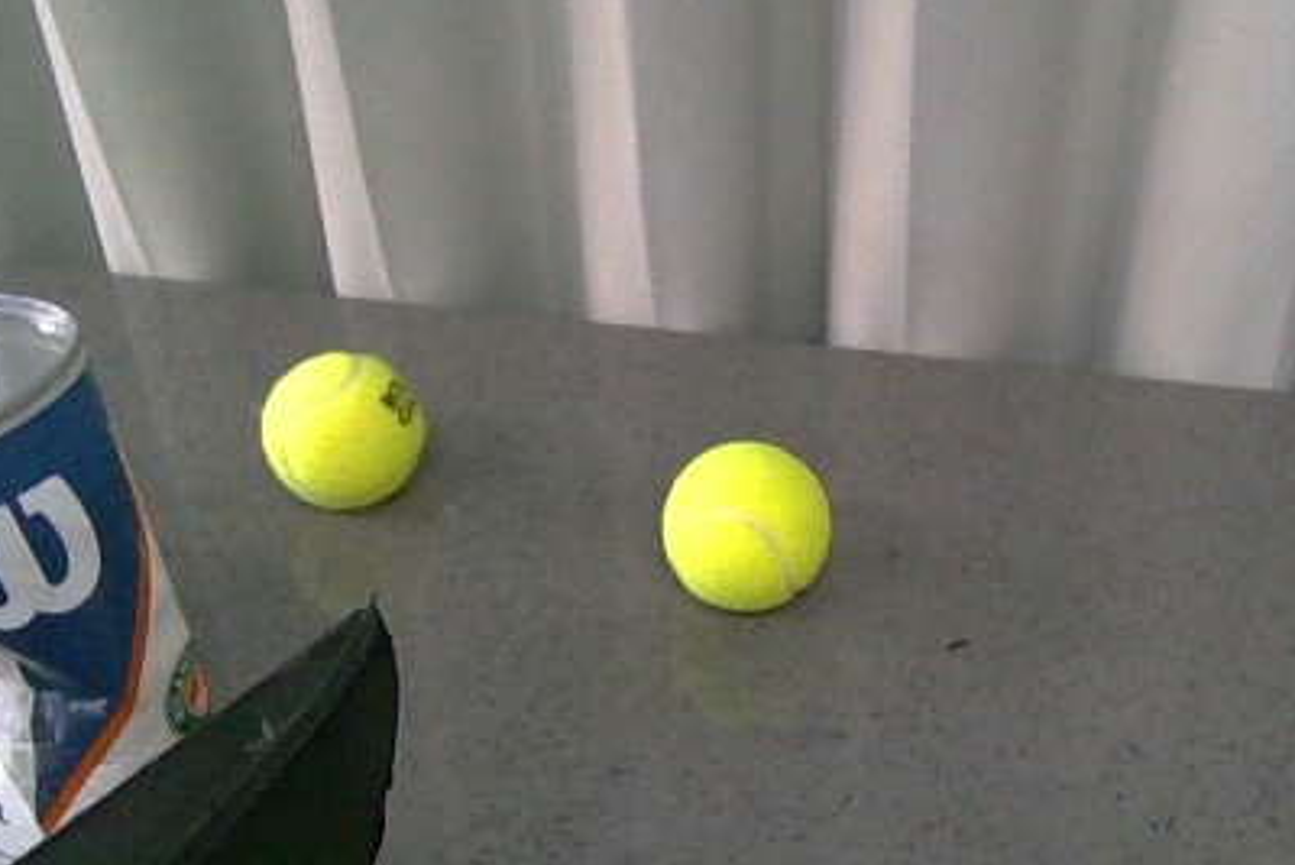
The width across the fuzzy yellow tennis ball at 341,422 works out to 7.1cm.
